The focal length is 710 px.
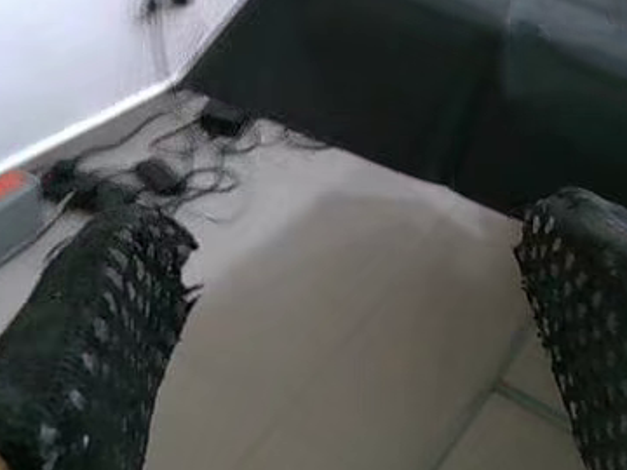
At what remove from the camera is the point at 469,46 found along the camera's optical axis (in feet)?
1.293

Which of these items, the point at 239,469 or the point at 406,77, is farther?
the point at 239,469

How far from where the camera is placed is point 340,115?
0.435 metres

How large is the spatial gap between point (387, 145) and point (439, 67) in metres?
0.055

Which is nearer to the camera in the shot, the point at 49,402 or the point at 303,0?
the point at 49,402

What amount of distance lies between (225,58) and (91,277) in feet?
1.323

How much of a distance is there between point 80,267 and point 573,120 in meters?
0.342

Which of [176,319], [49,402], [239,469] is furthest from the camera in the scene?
[239,469]

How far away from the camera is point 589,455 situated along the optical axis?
8.1cm

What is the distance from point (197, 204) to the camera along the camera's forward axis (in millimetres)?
1350

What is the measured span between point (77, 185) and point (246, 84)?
91.5 cm

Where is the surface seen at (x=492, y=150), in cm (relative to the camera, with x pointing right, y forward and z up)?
(10.0, 39.6, 4.8)

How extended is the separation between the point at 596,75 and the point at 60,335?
35.9 cm

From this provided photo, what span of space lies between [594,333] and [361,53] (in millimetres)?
364

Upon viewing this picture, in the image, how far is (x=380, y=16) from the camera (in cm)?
41.4

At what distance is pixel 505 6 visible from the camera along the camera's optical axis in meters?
0.403

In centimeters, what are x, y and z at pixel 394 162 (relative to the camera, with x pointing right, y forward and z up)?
(4.8, 42.6, 4.4)

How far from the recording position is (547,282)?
0.304 feet

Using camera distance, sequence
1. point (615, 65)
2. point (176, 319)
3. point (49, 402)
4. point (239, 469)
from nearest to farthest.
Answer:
1. point (49, 402)
2. point (176, 319)
3. point (615, 65)
4. point (239, 469)

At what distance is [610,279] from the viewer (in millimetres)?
77

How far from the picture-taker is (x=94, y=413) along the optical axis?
66mm

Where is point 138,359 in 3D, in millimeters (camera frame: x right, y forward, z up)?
(-20, 78, -14)
